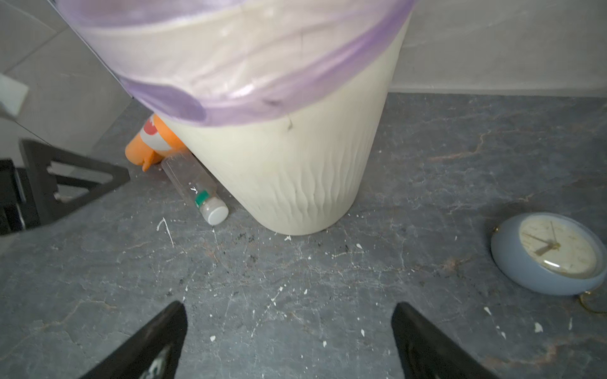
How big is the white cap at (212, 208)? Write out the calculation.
Actual size ≈ 4.3 cm
Endpoints: (207, 199), (221, 221)
Apparent size = √((221 − 207)² + (221 − 199)²) = 26 px
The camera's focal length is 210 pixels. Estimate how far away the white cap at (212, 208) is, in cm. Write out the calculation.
Depth = focal length × actual size / apparent size = 210 × 4.3 / 26 = 34.7 cm
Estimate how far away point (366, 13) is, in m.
0.10
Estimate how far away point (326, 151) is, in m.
0.17
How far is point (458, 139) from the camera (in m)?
0.38
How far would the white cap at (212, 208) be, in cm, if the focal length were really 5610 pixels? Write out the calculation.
Depth = focal length × actual size / apparent size = 5610 × 4.3 / 26 = 927.8 cm
